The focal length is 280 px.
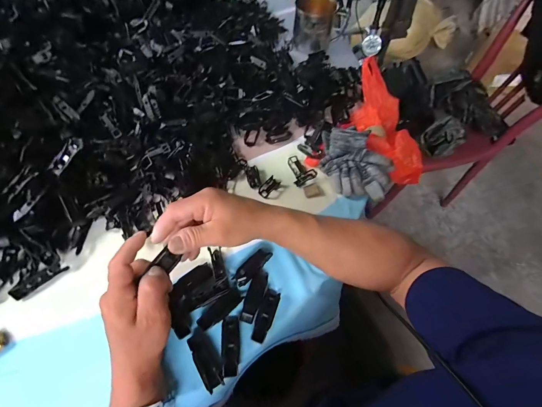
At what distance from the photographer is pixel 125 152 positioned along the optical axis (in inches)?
17.78

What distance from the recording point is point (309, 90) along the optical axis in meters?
0.546

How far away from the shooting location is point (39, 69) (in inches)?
17.29

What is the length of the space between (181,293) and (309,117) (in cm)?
38.4

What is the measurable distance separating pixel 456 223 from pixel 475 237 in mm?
103

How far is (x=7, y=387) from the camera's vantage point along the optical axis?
0.341 m

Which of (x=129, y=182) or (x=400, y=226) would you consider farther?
(x=400, y=226)

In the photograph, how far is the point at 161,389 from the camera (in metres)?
0.316

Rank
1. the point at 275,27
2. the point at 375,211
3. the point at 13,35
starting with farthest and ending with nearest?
the point at 375,211 → the point at 275,27 → the point at 13,35

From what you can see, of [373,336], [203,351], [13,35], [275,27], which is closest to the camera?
[203,351]

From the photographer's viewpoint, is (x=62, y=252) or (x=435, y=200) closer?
(x=62, y=252)

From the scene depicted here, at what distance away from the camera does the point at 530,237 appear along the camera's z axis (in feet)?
4.364

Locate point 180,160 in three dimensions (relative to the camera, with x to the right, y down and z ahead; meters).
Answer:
(-0.148, -0.070, 0.461)

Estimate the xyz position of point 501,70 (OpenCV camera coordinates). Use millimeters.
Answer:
(1576, -907, 1931)

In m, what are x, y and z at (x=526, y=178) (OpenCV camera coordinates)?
(1.279, -0.125, 1.416)

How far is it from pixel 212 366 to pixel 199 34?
1.965ft

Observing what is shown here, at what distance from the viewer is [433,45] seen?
77.85 inches

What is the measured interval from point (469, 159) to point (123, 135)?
1.213 meters

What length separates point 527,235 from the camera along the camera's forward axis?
4.377 ft

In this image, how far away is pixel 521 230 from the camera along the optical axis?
134.5 centimetres

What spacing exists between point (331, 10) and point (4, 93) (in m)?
0.624

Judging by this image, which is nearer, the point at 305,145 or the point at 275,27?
the point at 305,145

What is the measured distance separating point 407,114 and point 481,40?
1.133 metres
